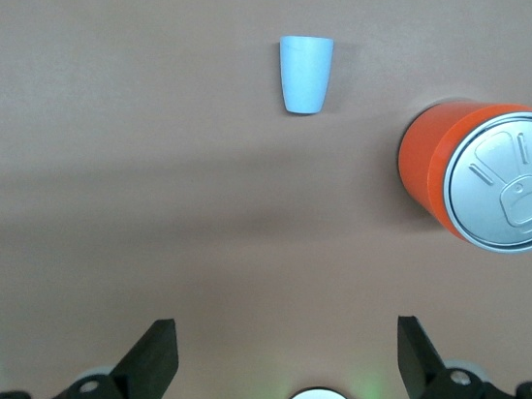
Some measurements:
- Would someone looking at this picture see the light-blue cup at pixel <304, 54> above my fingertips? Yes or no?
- Yes
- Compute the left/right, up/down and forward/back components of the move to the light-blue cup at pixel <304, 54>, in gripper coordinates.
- Right by 0.4 centimetres, up by 20.1 centimetres and forward by 38.6 centimetres
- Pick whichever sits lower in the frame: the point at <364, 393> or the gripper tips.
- The point at <364, 393>
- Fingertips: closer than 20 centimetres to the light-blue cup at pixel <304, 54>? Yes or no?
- No
